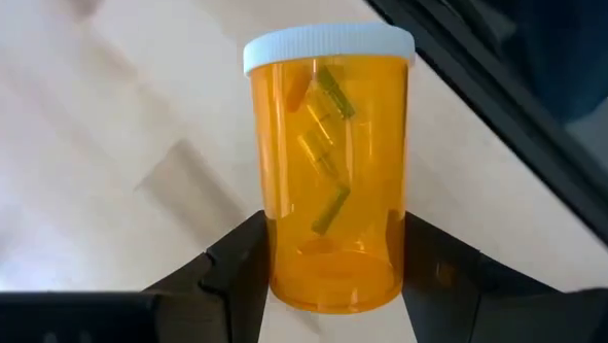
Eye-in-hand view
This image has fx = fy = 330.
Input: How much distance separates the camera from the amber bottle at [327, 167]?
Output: about 3.3 inches
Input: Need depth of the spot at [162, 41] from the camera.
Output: about 6.0 inches
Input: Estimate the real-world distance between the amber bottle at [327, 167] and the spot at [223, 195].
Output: about 3.4 inches
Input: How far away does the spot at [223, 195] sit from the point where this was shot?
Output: about 6.2 inches
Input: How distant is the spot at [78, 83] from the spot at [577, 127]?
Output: about 8.9 inches
